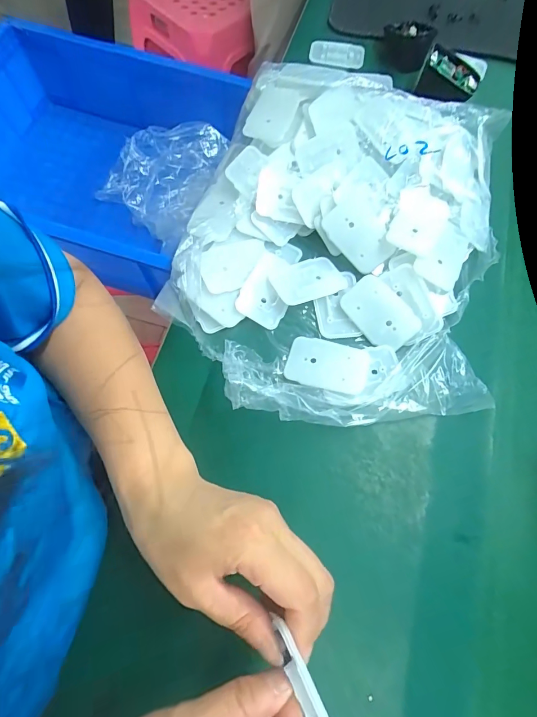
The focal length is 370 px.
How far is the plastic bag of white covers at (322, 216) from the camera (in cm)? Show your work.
Opposite edges: (331, 68), (331, 425)
Real span ≈ 33.2 cm
Span in the image = 425 − 68 = 357 px
Depth = focal length × real span ÷ span in the image = 370 × 33.2 ÷ 357 = 34.4 cm
